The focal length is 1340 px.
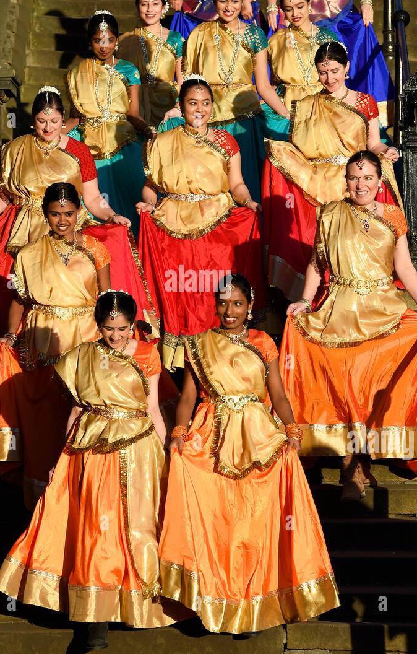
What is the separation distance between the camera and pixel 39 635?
645cm

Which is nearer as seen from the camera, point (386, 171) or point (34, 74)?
point (386, 171)

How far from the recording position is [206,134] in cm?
850

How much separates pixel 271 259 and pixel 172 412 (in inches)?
60.5

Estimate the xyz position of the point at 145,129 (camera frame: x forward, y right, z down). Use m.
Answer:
(9.29, -0.43, -1.37)

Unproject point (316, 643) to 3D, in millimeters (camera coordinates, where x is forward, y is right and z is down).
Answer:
(6390, 511, 1496)

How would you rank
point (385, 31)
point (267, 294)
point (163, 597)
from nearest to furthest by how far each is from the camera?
point (163, 597) < point (267, 294) < point (385, 31)

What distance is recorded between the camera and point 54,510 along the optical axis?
6.44 metres

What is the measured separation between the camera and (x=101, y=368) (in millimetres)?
6538

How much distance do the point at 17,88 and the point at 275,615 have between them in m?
4.42

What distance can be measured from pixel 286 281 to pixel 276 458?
6.61 feet

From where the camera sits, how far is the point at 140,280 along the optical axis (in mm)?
8174

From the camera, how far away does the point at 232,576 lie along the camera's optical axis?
20.8 ft

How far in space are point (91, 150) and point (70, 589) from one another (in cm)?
404

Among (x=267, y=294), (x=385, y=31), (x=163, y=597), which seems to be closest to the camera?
(x=163, y=597)

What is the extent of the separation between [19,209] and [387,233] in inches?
89.0

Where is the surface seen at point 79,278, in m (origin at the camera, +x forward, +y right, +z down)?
(7.38, -0.71, -0.27)

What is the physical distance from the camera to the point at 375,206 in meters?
7.69

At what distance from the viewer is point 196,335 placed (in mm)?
6743

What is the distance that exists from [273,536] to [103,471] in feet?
2.83

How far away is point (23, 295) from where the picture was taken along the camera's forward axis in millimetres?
7378

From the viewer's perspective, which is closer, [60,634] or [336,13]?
[60,634]
